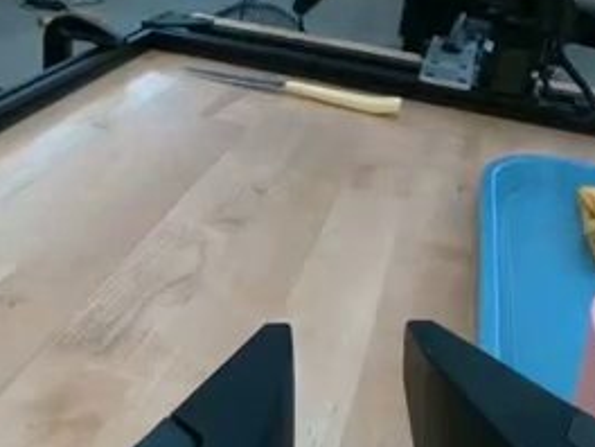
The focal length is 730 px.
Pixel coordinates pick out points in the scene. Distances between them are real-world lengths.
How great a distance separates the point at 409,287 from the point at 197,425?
0.353 m

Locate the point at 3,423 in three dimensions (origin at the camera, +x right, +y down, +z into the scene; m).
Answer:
(-0.118, 0.080, 0.289)

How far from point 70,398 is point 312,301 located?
139 millimetres

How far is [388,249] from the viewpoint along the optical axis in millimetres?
455

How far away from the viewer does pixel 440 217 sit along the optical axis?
1.645 ft

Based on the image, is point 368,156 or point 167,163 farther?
point 368,156

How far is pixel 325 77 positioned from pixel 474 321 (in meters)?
0.405

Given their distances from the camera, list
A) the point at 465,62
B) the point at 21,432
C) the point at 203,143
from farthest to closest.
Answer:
1. the point at 465,62
2. the point at 203,143
3. the point at 21,432

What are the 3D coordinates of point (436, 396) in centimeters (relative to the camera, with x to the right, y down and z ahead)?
(1.7, 2.1, 9.0)

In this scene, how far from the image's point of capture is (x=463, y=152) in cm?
61.2

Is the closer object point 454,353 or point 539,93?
point 454,353

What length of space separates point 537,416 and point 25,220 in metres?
0.399

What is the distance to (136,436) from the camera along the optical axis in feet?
0.961

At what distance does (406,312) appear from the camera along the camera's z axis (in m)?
0.397

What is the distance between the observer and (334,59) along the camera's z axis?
2.486 feet

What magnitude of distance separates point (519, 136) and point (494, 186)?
7.01 inches

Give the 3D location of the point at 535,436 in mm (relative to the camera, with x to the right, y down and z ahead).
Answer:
(23, 20, 70)

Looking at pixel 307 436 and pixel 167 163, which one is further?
pixel 167 163

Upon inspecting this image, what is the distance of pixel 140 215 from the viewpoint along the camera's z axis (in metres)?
0.452

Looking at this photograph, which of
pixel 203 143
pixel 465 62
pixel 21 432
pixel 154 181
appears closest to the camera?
pixel 21 432

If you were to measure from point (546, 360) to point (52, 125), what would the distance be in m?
0.389

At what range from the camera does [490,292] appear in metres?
0.389

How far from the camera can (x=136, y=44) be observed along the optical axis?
2.406 ft
